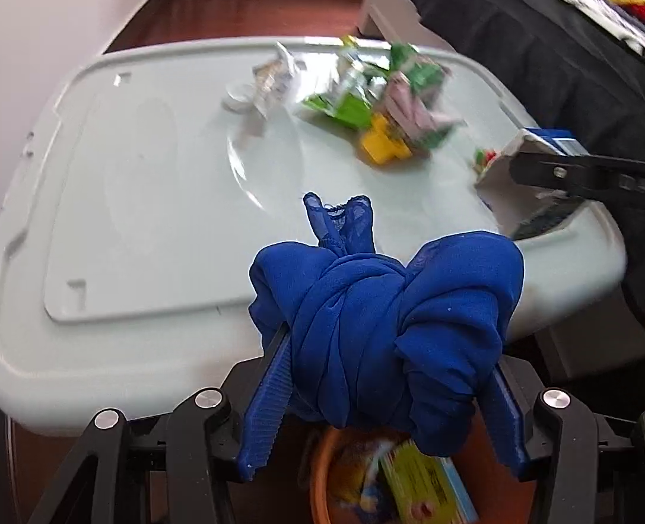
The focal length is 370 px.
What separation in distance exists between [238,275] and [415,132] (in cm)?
19.7

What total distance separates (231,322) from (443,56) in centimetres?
52.6

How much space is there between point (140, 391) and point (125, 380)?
1.4 cm

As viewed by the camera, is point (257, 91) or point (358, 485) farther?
point (358, 485)

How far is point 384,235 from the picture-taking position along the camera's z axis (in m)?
0.29

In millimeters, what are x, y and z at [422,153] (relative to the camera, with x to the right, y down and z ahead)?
(102, -112, 357)

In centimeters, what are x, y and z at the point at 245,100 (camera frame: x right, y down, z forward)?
(-8.6, -16.6, 35.3)

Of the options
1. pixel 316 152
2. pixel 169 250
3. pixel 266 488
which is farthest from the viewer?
pixel 266 488

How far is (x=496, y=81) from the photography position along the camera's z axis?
0.49 meters

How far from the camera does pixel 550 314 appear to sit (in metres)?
0.27

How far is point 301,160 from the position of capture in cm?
32.5

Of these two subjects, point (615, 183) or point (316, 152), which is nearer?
point (615, 183)

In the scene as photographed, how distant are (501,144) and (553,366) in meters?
0.36

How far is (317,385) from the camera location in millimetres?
106

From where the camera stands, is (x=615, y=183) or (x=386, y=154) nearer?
(x=615, y=183)

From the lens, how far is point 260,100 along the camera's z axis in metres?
0.32

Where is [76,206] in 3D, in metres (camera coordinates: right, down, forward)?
(-0.215, -0.043, 0.261)

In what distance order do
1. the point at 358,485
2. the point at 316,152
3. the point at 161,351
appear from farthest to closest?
the point at 358,485, the point at 316,152, the point at 161,351

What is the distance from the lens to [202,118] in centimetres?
34.0

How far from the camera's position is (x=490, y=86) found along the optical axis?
0.49 m

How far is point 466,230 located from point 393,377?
0.797 feet

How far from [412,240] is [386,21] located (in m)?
1.14

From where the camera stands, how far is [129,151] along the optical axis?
0.993 feet
